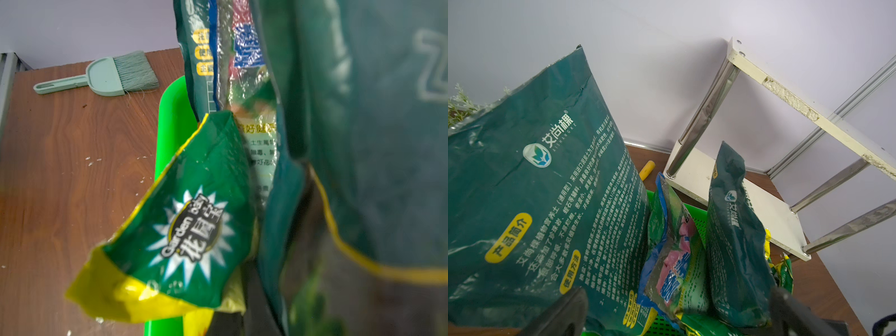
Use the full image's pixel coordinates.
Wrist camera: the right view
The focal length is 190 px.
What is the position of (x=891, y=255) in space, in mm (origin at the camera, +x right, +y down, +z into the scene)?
(639, 236, 529)

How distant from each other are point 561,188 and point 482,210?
49 millimetres

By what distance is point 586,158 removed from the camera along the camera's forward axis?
17.9 cm

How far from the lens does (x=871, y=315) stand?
53.3cm

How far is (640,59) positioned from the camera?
18.36 inches

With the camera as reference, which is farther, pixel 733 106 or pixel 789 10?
pixel 733 106

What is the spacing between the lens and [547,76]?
0.152 metres

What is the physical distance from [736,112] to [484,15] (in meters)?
0.628

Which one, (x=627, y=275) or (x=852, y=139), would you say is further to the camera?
(x=852, y=139)

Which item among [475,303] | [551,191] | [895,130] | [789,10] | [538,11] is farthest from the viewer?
[895,130]

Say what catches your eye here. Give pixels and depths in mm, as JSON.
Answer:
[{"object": "big dark-green bag", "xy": [535, 189], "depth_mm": 129}]

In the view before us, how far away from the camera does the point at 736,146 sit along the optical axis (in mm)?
753

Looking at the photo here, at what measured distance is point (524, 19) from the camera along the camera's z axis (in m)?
0.381

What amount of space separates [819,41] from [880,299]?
0.706 m

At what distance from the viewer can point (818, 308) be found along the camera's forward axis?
50.8 cm

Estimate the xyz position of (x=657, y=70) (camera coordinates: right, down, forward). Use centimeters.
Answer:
(-3.6, -22.5, 49.0)

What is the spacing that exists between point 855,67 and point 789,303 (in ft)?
2.672

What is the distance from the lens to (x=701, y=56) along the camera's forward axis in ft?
1.595
